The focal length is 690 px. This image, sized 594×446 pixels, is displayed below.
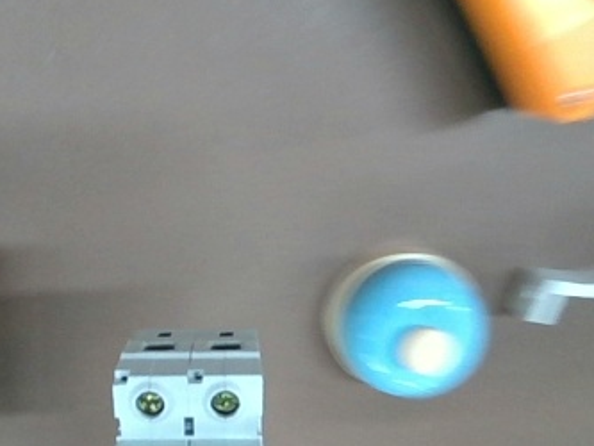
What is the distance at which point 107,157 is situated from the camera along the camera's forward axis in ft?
0.919

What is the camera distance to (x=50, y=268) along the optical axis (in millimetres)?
287

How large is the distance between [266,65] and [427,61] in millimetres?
65

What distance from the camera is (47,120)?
10.76 inches

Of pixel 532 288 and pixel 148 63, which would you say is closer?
pixel 148 63

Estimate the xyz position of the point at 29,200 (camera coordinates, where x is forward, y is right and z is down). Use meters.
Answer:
(0.279, -0.111, -0.009)

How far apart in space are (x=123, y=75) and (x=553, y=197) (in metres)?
0.190

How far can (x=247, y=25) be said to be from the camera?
0.908 feet

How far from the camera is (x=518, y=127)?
30.2cm

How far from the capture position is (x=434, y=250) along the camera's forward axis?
30.9cm

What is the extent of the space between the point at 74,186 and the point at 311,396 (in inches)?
5.61

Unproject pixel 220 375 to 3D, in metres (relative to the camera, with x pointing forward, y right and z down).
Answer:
(0.162, -0.018, 0.036)

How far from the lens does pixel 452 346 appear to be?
27.6 centimetres

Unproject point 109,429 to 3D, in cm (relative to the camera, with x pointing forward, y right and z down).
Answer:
(30.7, -8.6, 9.5)

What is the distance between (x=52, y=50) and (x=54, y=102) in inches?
0.78

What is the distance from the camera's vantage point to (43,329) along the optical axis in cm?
29.2

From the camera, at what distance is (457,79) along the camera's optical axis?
29.3 cm

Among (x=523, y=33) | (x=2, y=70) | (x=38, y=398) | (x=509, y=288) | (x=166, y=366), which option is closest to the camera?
(x=166, y=366)

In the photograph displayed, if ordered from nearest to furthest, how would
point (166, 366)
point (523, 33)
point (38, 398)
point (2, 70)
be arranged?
point (166, 366) < point (523, 33) < point (2, 70) < point (38, 398)

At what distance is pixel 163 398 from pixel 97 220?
14.2 cm

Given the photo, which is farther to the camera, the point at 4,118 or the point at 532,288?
the point at 532,288

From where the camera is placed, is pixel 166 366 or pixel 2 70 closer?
pixel 166 366

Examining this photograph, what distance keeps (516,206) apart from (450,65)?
6.8cm
